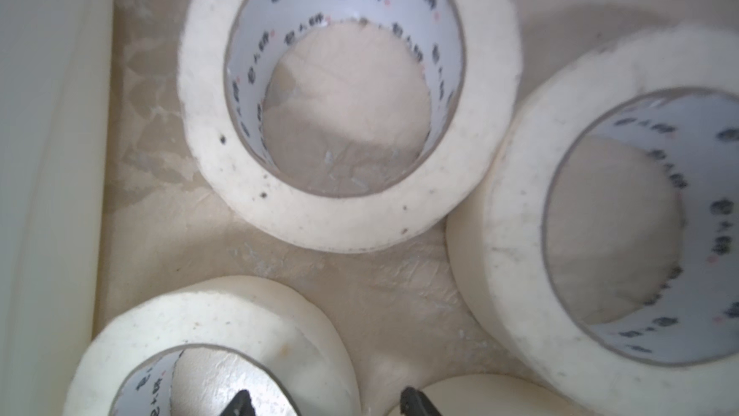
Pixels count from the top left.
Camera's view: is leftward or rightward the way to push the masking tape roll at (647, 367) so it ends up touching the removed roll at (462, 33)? leftward
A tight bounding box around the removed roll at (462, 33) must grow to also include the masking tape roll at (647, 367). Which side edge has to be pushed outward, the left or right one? right
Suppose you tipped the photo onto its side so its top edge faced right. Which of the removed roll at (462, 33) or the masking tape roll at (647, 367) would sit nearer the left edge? the masking tape roll
